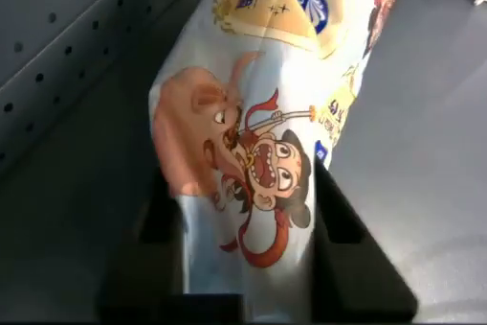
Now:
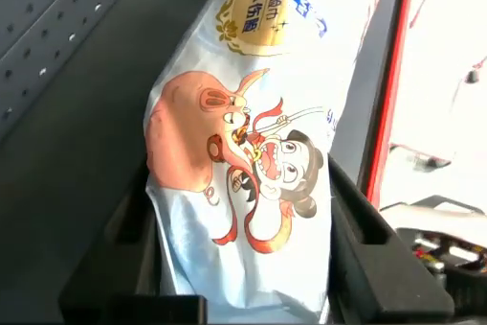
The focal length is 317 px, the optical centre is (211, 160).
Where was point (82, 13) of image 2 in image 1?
out of view
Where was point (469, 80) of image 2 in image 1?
out of view
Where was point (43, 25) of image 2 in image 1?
out of view
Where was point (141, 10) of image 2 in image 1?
out of view
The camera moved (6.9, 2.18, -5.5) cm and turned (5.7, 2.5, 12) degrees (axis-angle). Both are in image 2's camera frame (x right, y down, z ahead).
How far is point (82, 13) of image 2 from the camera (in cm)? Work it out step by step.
In image 1: out of view, so can't triangulate
Estimated depth: about 31.3 cm
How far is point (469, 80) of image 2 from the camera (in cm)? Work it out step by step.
In image 1: out of view, so can't triangulate
Estimated depth: about 139.0 cm
